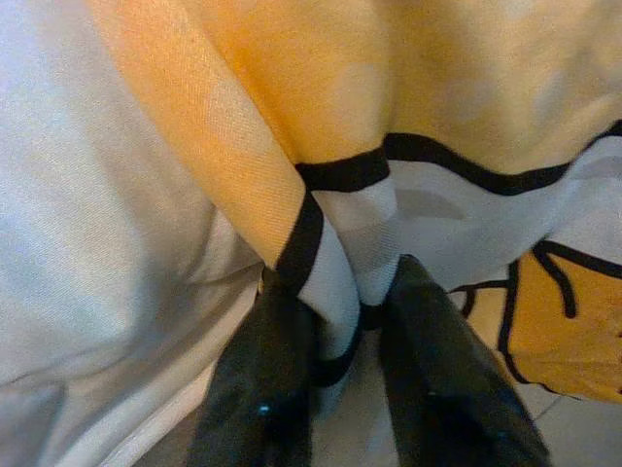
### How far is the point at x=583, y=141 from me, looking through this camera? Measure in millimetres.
~93 mm

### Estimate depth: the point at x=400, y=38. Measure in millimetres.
~68 mm

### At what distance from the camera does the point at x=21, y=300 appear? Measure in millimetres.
~72 mm

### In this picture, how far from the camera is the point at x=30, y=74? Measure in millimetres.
~67 mm

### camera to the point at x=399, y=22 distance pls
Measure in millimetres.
~66 mm

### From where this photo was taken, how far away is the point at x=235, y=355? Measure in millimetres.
~65 mm

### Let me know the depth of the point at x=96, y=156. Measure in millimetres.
~70 mm

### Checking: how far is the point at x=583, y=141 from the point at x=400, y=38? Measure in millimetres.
~57 mm

